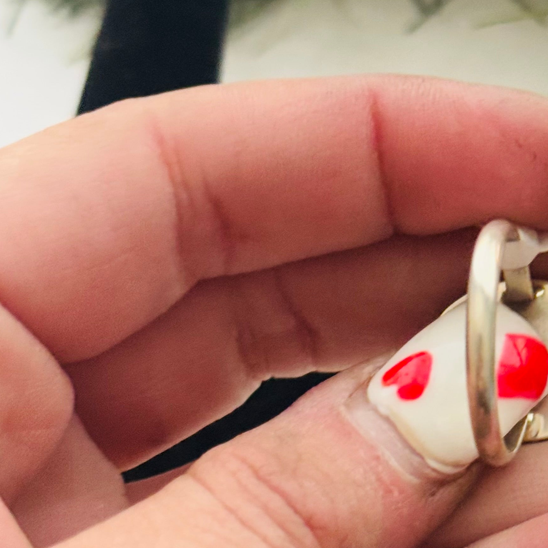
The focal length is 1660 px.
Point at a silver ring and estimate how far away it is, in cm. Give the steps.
Position in the image: (487, 339)
Edges: (489, 464), (494, 219)
Apparent span = √((494 − 489)² + (464 − 219)²) = 245 px
Physical span ≈ 2.2 cm
Depth = focal length × physical span / apparent span = 1660 × 2.2 / 245 = 14.9 cm
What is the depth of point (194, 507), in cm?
14.4
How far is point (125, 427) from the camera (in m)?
0.180
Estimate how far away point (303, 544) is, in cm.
14.5
